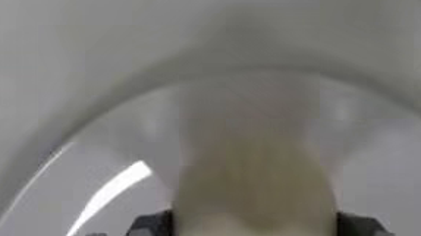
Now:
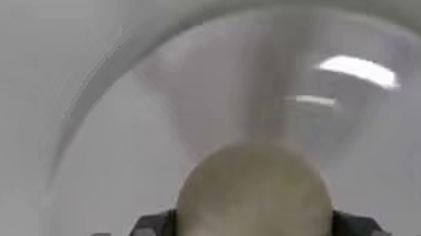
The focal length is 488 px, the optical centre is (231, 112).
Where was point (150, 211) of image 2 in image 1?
out of view
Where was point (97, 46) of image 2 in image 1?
out of view
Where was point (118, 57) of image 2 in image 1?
[14, 171]
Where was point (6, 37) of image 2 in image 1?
out of view
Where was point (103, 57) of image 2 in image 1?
out of view
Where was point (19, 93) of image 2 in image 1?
out of view
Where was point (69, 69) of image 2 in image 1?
out of view
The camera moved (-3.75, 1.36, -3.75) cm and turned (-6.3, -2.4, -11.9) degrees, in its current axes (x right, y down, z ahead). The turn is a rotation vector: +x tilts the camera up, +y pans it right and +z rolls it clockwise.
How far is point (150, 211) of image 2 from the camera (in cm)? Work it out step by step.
Same point in image 1: out of view, so can't triangulate
Depth ≈ 31.0 cm
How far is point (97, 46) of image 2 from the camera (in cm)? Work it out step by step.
Same point in image 1: out of view, so can't triangulate
Depth ≈ 31.3 cm
